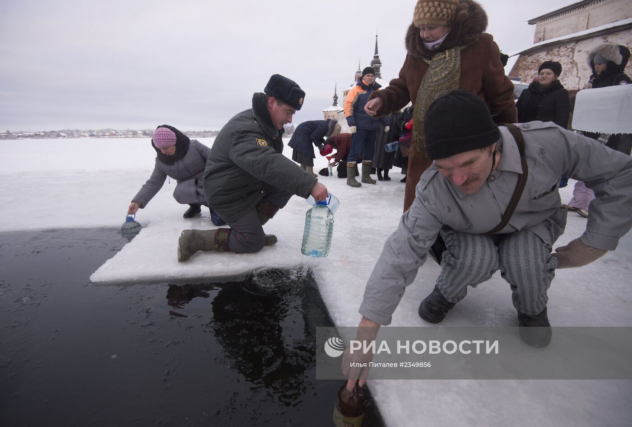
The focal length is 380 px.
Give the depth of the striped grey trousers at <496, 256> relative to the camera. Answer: ~126 centimetres.
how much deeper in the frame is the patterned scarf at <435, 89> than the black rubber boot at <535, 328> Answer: ~35 centimetres.
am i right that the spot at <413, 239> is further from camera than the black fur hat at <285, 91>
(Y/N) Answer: N.
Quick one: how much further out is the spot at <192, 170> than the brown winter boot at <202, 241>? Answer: ~67 centimetres.
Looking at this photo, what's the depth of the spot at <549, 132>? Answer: ~116 centimetres.
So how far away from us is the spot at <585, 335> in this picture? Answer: ~129 centimetres.
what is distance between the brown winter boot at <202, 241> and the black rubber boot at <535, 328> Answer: ~150 centimetres.
